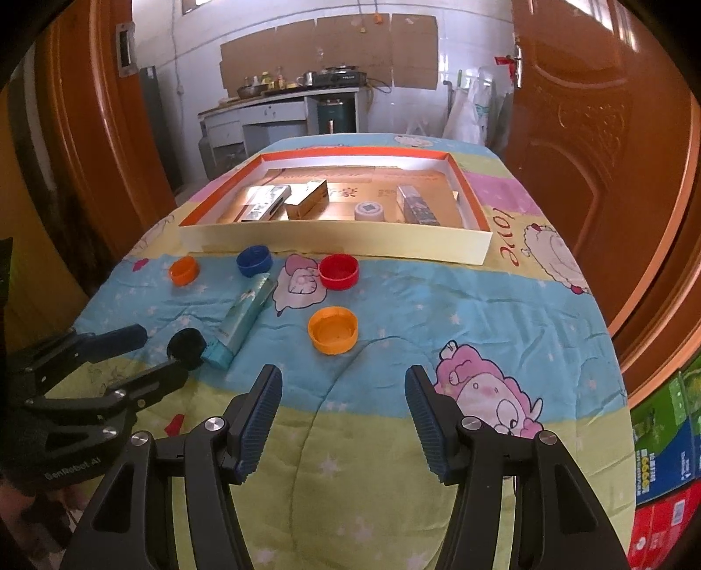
pixel (281, 244)-pixel (260, 170) closer to camera = Pixel (281, 244)
pixel (281, 244)–pixel (262, 109) distance = 175.9 cm
depth of pixel (402, 422) = 13.0 cm
sensor-to-pixel (349, 417) distance = 13.4 cm
deeper of pixel (515, 244) and pixel (262, 109) = Pixel (262, 109)
